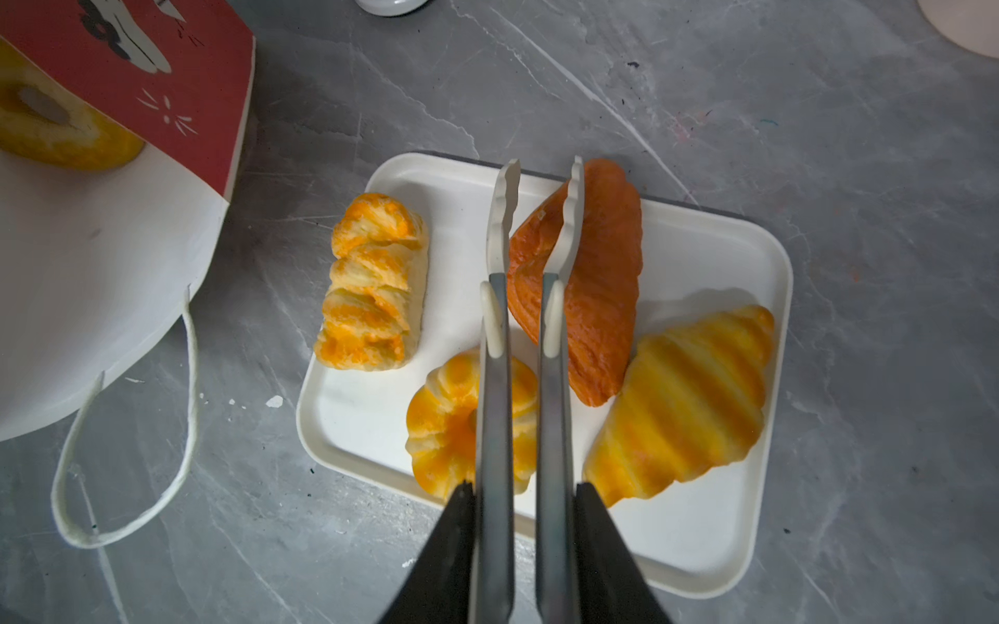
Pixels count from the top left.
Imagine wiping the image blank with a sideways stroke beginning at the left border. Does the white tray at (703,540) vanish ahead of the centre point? no
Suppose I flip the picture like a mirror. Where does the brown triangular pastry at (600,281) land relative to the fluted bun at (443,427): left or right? left
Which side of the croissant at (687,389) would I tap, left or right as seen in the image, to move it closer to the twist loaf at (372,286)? right
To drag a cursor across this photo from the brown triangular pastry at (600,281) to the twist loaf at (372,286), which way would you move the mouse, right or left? left
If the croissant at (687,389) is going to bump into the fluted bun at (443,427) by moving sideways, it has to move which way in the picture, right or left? left
